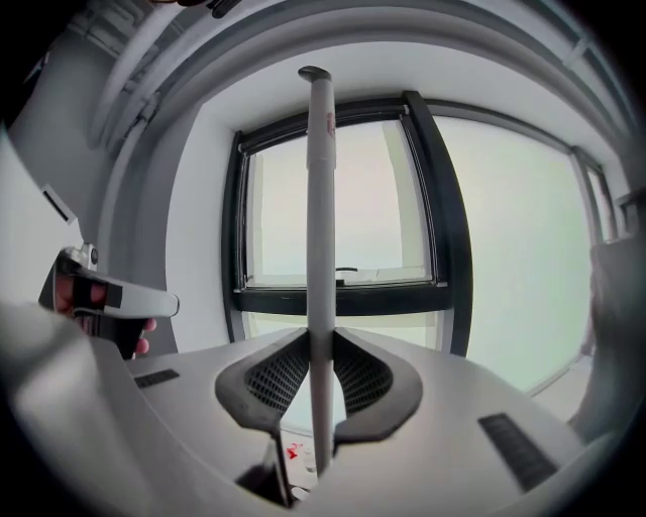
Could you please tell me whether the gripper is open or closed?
Closed around a pale pole
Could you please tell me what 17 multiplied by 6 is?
17 multiplied by 6 is 102.
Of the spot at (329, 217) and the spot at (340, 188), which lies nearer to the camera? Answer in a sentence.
The spot at (329, 217) is closer.
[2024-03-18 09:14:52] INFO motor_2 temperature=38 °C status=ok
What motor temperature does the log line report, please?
38 °C
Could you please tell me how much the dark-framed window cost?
Can't tell from a photo
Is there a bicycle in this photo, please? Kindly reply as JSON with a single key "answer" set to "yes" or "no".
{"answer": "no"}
